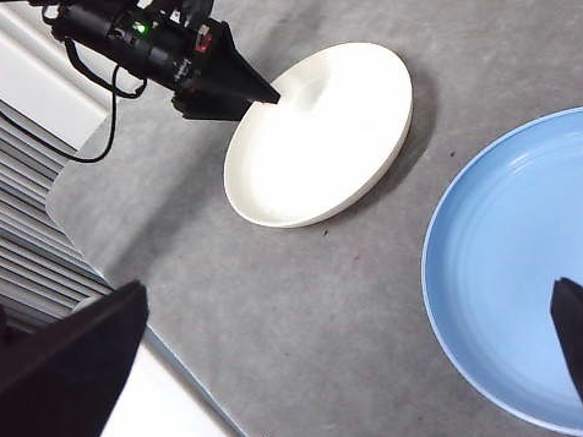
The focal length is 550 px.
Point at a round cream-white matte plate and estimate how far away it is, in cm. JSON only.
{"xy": [305, 154], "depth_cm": 51.3}
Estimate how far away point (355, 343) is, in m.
0.384
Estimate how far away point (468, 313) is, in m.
0.342
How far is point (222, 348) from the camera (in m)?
0.445
